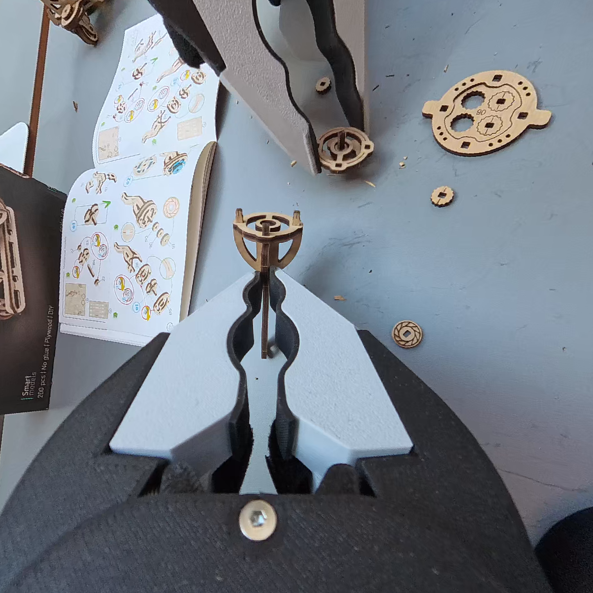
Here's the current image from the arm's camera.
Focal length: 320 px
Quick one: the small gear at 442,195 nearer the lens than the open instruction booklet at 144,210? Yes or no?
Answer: yes
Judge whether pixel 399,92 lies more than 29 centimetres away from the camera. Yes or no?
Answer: no
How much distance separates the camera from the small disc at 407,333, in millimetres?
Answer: 154 millimetres
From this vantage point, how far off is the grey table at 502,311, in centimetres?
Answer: 14.3 centimetres
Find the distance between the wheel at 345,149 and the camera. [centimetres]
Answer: 17.3 centimetres
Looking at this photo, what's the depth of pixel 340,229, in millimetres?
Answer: 178 millimetres
